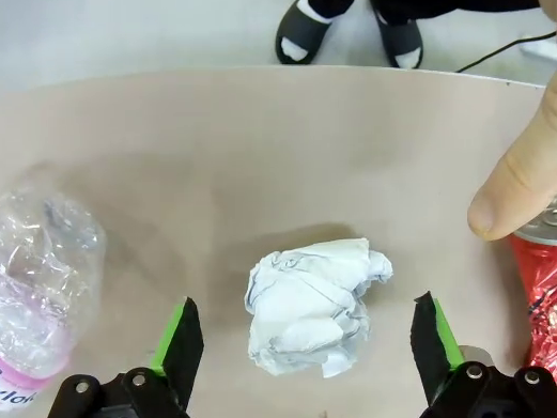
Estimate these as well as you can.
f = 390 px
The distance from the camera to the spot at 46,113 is 0.131 metres.
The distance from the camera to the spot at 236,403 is 0.175 metres.
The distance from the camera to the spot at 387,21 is 0.809 metres.
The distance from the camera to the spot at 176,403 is 0.086 metres.
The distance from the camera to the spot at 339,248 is 0.139 metres.
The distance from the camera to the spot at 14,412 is 0.124 metres.
